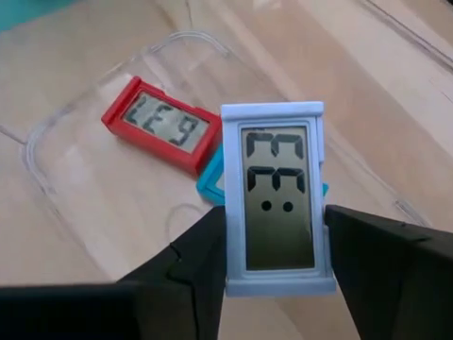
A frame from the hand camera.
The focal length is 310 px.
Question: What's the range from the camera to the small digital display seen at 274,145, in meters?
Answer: 0.103 meters

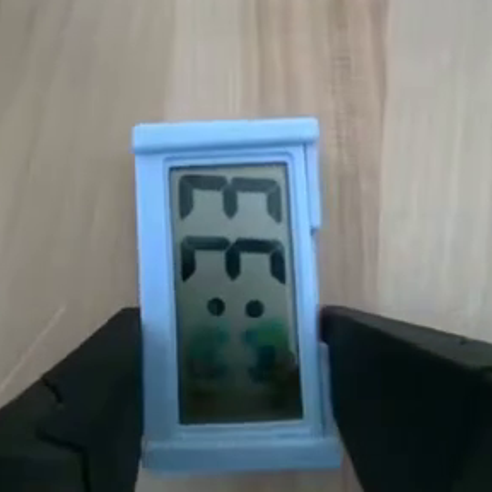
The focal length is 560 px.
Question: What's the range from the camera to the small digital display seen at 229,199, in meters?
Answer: 0.104 meters

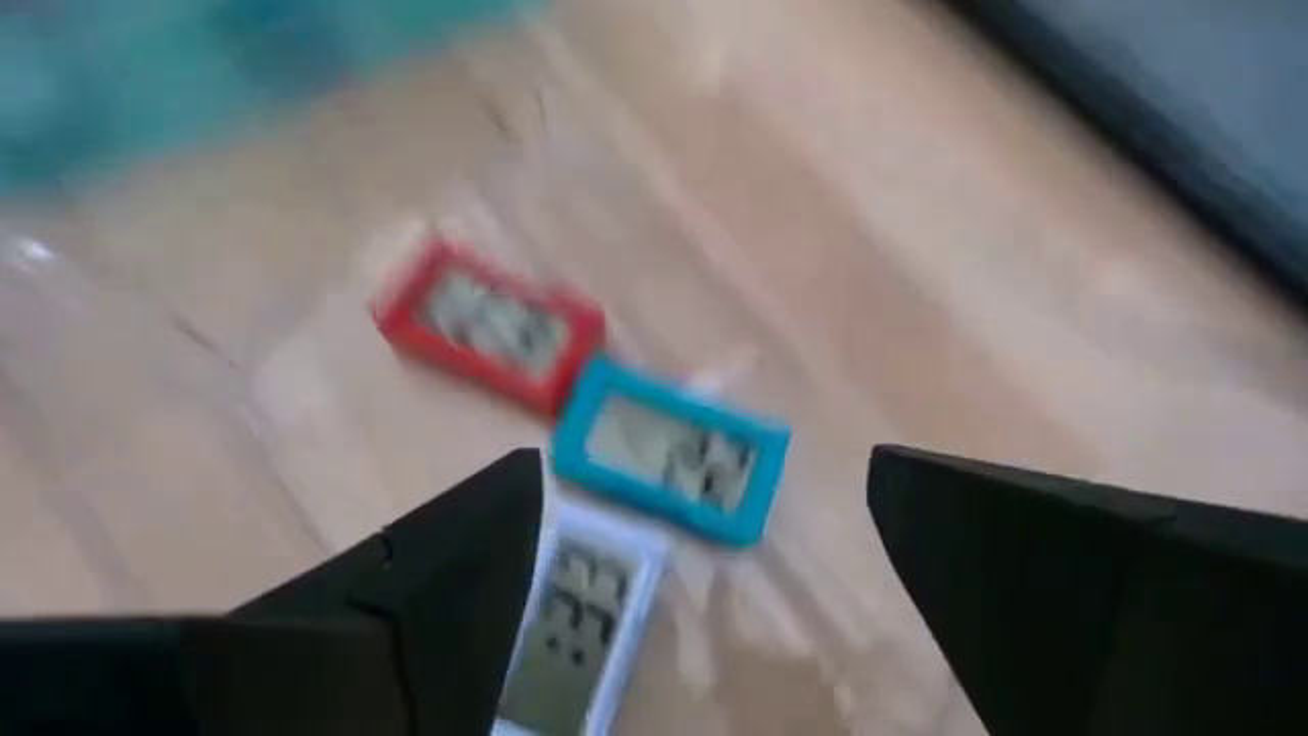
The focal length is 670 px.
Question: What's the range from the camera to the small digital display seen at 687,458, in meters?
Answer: 0.189 meters

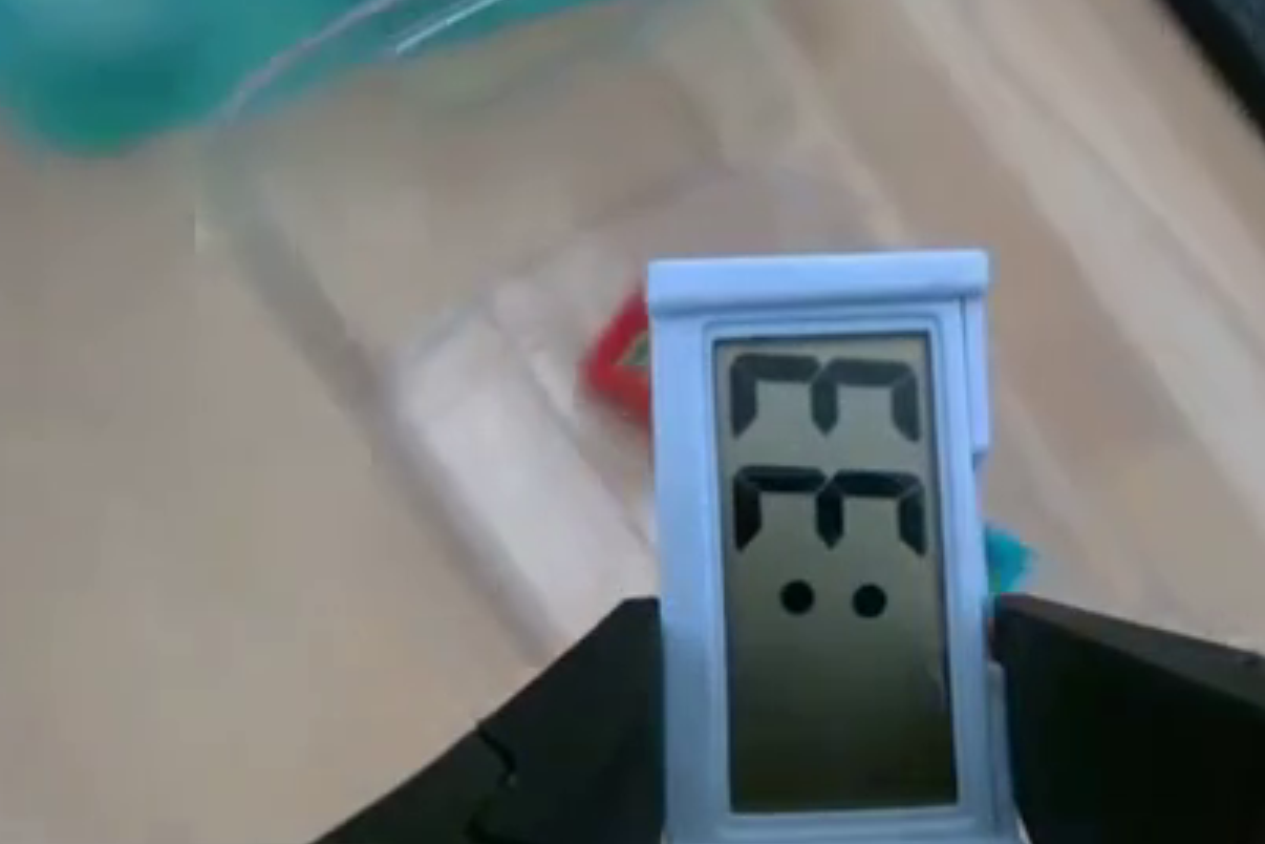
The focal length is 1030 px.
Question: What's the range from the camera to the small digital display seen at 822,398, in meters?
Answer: 0.104 meters

